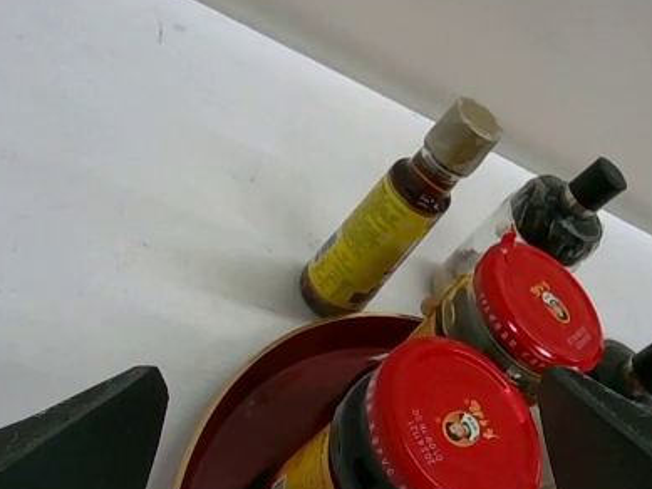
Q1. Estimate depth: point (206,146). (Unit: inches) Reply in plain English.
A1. The depth of point (206,146) is 17.2 inches.

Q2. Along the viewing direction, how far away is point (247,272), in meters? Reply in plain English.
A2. Measured from the camera, point (247,272) is 0.386 meters away.

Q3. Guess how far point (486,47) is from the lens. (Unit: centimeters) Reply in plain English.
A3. The camera is separated from point (486,47) by 59.3 centimeters.

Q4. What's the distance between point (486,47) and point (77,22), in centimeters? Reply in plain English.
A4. The vector from point (486,47) to point (77,22) has a length of 33.9 centimeters.

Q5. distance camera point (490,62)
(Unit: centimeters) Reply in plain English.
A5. Point (490,62) is at a depth of 60.3 centimeters.

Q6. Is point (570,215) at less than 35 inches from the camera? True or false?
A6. True

